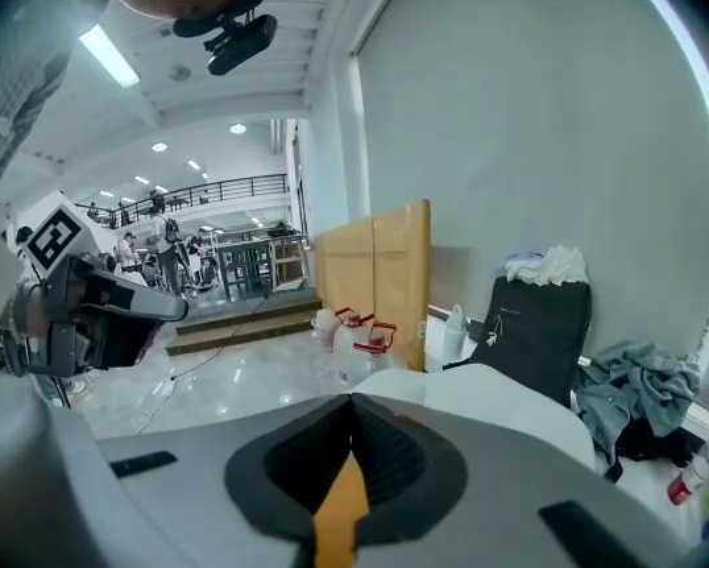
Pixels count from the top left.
How far is the spot at [506, 170] from where the picture was taken?
A) 0.560 meters
B) 1.202 meters
-> A)
How far is the spot at [443, 364] from where the picture was taken?
A) 0.704 meters
B) 1.915 meters
C) 1.161 meters
-> A)
How far is the spot at [347, 255] from where the picture was taken?
A) 0.730 meters
B) 1.474 meters
-> B)
How far is the spot at [392, 287] from where the picture was taken?
A) 0.940 meters
B) 0.525 meters
-> A)
How far is the spot at [314, 199] from where the picture was taken?
A) 2.563 meters
B) 1.300 meters
C) 1.826 meters
D) 0.926 meters
-> A)
How far is the spot at [439, 322] from where the picture was taken?
A) 1.651 meters
B) 1.020 meters
-> B)
